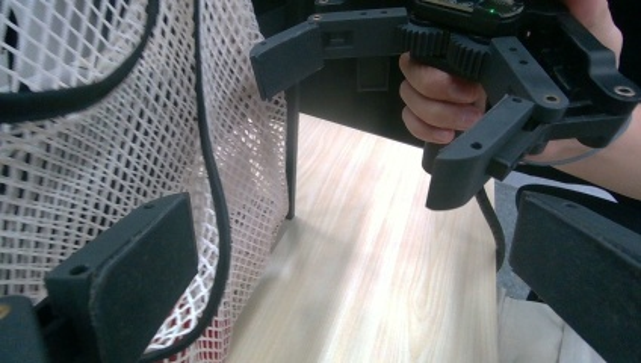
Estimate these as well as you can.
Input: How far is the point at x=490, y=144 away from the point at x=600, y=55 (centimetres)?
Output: About 7.7 cm
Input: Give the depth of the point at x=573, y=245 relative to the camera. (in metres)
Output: About 0.070 m
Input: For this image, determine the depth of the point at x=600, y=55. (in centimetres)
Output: About 13.2 cm
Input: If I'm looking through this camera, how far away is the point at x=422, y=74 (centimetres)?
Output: About 18.1 cm
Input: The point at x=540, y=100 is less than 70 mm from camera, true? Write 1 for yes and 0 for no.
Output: 0
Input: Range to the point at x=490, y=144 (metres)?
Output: About 0.104 m
